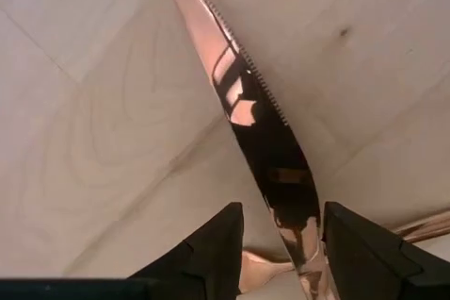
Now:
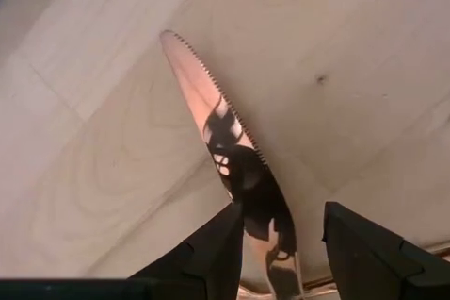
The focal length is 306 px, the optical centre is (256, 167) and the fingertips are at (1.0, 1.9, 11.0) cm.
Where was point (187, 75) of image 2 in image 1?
[200, 24]
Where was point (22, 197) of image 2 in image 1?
[9, 171]
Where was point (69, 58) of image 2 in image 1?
[56, 8]
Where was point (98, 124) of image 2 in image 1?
[93, 85]
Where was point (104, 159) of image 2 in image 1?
[101, 126]
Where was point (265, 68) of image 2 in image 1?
[283, 18]
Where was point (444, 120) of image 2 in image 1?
out of view
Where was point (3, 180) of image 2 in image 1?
out of view
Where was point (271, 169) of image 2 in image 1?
[292, 128]
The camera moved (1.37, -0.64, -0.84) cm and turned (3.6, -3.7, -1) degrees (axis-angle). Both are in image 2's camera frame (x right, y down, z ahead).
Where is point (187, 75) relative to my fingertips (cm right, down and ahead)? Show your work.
In image 1: (200, 24)
Lens distortion: small
Without the rotation = (200, 24) rotated by (-3.6, 3.7, 1) degrees = (224, 47)
Disparity in x = 224 - 187 = 37 px
Pixels from centre = 224 - 256 = -32 px
Depth = (focal length * move right - pixels from centre * move ahead) / disparity = (306 * 1.37 - (-32) * (-0.84)) / 37 = (419.22 - 26.88) / 37 = 392.34 / 37 = 10.6 cm
Right of the camera = (x - centre x) * depth / focal length = (187 - 256) * 10.6 / 306 = -2.4 cm
Down from the camera = (y - centre y) * depth / focal length = (75 - 167) * 10.6 / 306 = -3.2 cm
From the fingertips = (right, down, depth) - fingertips = (-2.4, -3.2, 10.6) - (1.0, 1.9, 11.0) = (-3.4, -5.1, -0.4) cm
Between the fingers? no
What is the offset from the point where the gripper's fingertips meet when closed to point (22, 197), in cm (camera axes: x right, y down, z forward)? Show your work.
In image 1: (9, 171)
Lens distortion: small
Without the rotation = (9, 171) rotated by (-3.6, 3.7, 1) degrees = (39, 186)
Disparity in x = 39 - 22 = 17 px
Pixels from centre = 39 - 256 = -217 px
Depth = (focal length * move right - pixels from centre * move ahead) / disparity = (306 * 1.37 - (-217) * (-0.84)) / 17 = (419.22 - 182.28) / 17 = 236.94 / 17 = 13.9 cm
Right of the camera: about -10.8 cm
Down from the camera: about 1.4 cm
From the fingertips = (right, down, depth) - fingertips = (-10.8, 1.4, 13.9) - (1.0, 1.9, 11.0) = (-11.8, -0.5, 2.9) cm
Between the fingers? no
